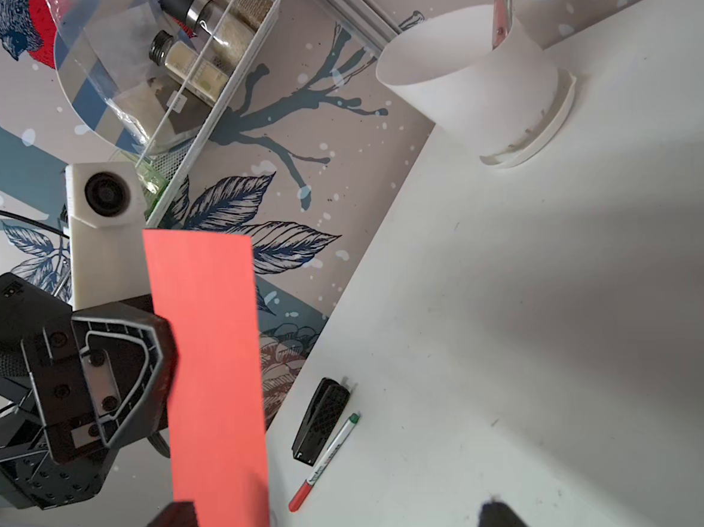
Prompt: Turned upside down, would this picture show the white cup on the gripper's left?
Response: Yes.

Prompt: Shifting the gripper to the camera's right: is that moving closer to the white cup?
Response: Yes.

